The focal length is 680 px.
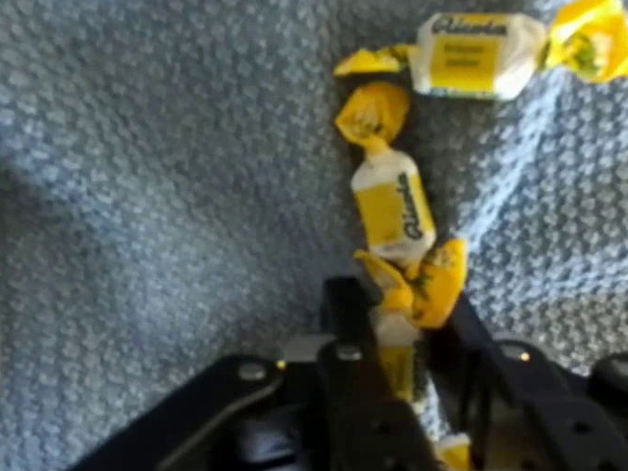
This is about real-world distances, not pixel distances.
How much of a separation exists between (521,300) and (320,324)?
53 millimetres

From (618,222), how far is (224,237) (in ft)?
0.319

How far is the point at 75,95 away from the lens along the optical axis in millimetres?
143

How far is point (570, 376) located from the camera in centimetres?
13.3

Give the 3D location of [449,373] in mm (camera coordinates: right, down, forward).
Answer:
(30, 30, 151)

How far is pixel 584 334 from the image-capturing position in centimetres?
18.0

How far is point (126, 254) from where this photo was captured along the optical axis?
0.157 metres

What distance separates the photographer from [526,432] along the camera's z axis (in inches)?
4.11

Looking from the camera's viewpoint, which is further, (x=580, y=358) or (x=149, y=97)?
(x=580, y=358)

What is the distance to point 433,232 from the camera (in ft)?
0.492

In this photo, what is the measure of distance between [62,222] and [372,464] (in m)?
0.093

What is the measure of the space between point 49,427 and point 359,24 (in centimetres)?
12.2

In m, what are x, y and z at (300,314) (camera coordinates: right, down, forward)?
(-0.004, 0.019, 0.165)

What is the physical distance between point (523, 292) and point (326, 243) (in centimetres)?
5.4

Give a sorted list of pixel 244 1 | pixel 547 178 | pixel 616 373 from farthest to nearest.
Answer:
1. pixel 547 178
2. pixel 244 1
3. pixel 616 373

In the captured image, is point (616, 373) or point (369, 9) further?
point (369, 9)

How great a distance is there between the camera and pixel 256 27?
0.145 metres

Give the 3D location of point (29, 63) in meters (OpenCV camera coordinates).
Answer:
(-0.059, -0.035, 0.139)

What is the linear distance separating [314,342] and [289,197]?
3.4 cm

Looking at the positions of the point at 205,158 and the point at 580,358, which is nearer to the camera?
the point at 205,158

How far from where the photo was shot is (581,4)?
0.414 ft

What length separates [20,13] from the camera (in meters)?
0.137

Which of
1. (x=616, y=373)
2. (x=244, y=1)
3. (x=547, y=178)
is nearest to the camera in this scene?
(x=616, y=373)
